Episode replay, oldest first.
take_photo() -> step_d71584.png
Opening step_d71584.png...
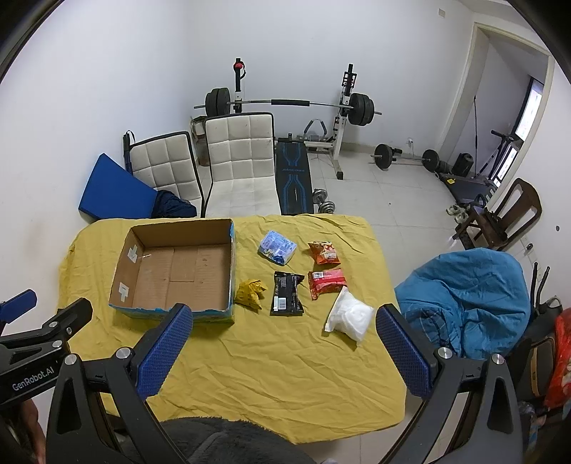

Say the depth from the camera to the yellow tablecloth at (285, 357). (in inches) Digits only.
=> 19.2
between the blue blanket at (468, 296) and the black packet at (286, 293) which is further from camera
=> blue blanket
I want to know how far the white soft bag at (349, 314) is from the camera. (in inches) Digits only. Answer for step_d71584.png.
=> 19.7
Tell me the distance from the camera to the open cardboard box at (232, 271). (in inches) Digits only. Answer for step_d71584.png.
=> 20.1
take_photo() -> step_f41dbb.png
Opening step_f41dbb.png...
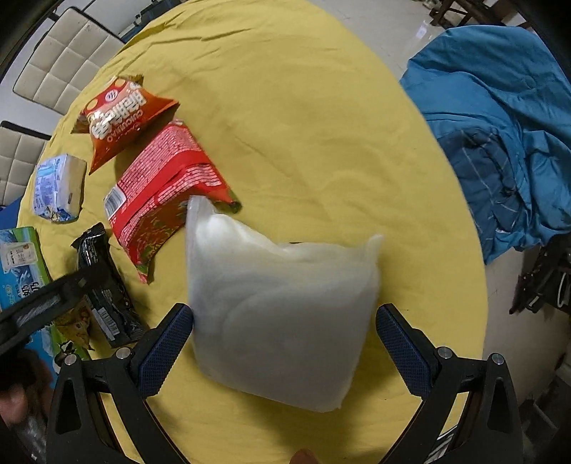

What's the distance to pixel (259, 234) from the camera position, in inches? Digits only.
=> 5.0
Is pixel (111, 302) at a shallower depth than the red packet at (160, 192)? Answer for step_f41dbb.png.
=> no
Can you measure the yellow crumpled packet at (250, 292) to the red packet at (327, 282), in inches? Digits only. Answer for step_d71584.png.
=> 8.1
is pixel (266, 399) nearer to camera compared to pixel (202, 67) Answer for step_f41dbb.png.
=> no
